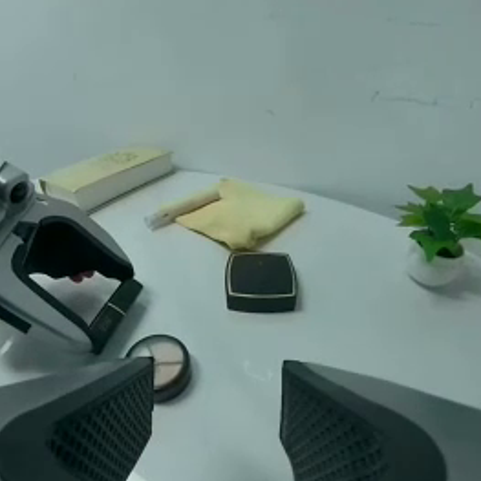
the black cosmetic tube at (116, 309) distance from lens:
218 millimetres
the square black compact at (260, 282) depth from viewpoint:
254 millimetres
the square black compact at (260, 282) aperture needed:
67 millimetres
